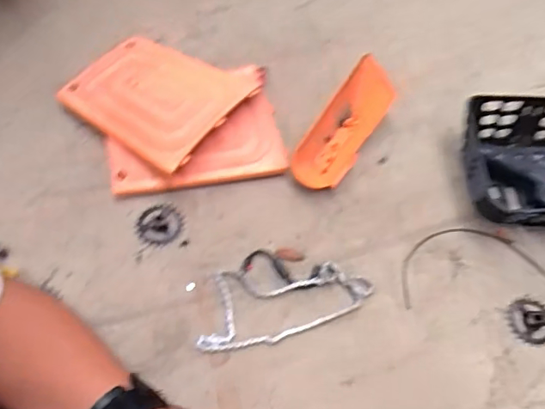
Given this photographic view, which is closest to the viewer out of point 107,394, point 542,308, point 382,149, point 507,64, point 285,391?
point 107,394

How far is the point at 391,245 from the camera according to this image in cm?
94.8

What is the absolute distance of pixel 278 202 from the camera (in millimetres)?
958

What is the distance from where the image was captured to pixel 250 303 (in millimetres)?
866

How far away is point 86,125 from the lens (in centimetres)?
102.1

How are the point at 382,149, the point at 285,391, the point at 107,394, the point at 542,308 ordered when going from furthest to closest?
1. the point at 382,149
2. the point at 542,308
3. the point at 285,391
4. the point at 107,394

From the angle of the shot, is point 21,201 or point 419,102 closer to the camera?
point 21,201

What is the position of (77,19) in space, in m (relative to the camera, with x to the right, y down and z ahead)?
(-0.493, -0.469, 1.268)

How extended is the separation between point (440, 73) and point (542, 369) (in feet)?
2.23

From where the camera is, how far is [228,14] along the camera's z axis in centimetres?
117.2

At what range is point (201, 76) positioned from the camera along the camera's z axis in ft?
3.40

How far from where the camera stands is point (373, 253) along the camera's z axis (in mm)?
935

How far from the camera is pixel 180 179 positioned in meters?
0.95

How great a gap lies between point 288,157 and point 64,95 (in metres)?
0.47

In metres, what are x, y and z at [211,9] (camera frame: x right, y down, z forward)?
(-0.149, -0.472, 1.214)

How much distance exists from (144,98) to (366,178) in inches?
18.69

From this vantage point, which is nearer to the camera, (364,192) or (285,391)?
(285,391)

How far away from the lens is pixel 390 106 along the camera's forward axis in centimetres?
106.6

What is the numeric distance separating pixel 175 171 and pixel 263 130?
0.20m

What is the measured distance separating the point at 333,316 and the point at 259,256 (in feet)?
0.55

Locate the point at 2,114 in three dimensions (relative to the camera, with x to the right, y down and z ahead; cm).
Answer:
(-55.8, -18.5, 103.3)

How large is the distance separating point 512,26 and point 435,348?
2.714 feet
